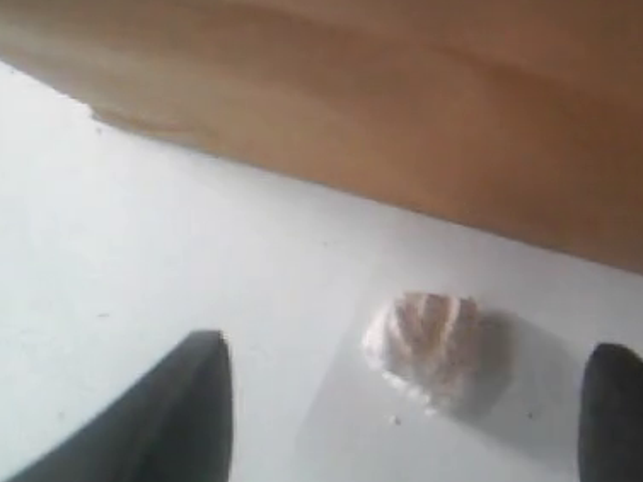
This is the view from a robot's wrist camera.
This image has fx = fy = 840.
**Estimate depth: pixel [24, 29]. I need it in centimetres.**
Estimated at 10.9 centimetres.

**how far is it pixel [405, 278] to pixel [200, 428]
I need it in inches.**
2.2 inches or so.

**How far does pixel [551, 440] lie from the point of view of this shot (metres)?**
The camera is 0.136 metres from pixel [551, 440].

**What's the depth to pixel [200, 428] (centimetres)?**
Around 9.9 centimetres.

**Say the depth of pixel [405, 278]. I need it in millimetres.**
Looks like 145 millimetres.

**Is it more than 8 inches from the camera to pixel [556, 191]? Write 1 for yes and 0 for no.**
0

